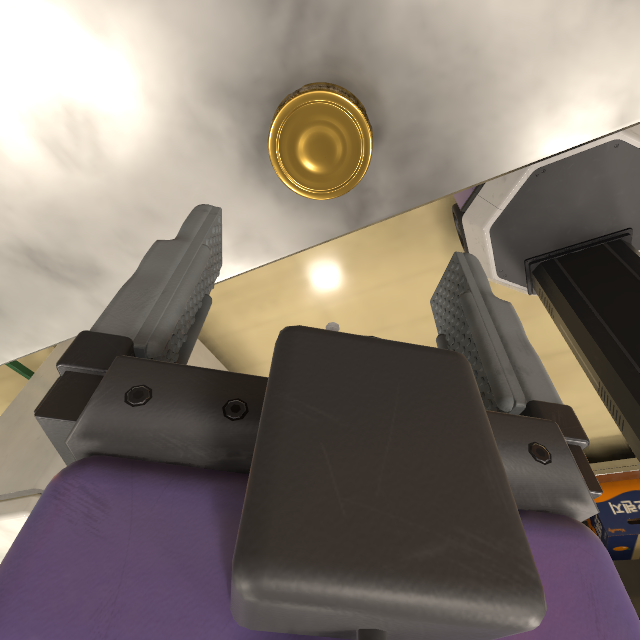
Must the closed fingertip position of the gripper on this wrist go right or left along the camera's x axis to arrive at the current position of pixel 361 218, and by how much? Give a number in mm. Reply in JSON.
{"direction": "right", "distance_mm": 21}

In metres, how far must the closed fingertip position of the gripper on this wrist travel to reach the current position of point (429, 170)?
0.105

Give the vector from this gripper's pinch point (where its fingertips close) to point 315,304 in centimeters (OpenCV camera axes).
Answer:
(-2.4, -3.6, 131.7)

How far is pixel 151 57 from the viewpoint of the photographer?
18.7 cm

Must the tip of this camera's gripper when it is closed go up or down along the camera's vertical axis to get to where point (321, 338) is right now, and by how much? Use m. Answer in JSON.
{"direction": "down", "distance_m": 0.029}

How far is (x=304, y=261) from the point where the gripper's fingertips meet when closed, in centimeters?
119.7

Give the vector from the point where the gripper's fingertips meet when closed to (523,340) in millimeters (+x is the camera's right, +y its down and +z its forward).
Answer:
(58, 33, -41)

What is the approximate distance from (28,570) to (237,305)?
4.878 feet

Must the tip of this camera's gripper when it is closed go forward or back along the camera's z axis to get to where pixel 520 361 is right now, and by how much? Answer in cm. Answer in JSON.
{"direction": "back", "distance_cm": 5.0}

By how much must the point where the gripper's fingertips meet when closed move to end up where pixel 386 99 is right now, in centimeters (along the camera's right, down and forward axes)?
(2.9, -9.0, 3.8)

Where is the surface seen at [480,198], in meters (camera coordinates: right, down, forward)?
(0.413, -0.313, 0.941)

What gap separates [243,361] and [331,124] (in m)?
1.617

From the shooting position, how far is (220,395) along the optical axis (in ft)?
0.230

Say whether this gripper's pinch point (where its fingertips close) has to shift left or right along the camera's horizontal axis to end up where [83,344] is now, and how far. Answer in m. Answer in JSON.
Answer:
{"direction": "left", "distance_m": 0.060}

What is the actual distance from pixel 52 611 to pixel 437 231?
130.0 cm

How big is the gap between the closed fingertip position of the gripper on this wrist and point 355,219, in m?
0.095

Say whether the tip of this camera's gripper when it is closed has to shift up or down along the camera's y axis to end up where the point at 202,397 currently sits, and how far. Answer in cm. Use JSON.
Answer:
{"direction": "down", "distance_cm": 4.1}

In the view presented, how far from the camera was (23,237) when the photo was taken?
0.265 metres

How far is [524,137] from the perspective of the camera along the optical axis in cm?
20.2

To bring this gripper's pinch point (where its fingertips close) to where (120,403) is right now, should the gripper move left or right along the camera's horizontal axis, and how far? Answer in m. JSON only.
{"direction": "left", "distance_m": 0.042}
